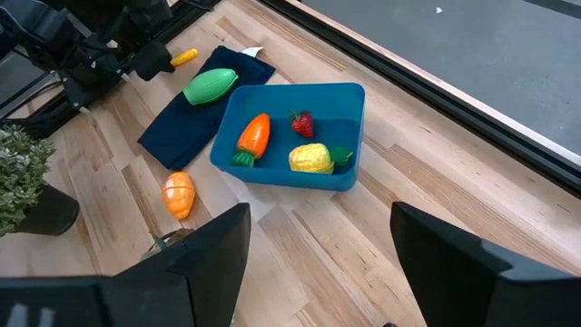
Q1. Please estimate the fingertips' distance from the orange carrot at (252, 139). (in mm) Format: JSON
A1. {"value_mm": 311}

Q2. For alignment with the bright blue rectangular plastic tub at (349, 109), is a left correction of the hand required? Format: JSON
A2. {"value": false}

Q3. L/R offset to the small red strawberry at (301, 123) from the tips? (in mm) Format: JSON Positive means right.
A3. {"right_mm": -3}

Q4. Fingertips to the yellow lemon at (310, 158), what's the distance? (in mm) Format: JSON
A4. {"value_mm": 245}

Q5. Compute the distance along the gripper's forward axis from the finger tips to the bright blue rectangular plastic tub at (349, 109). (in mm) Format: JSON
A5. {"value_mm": 305}

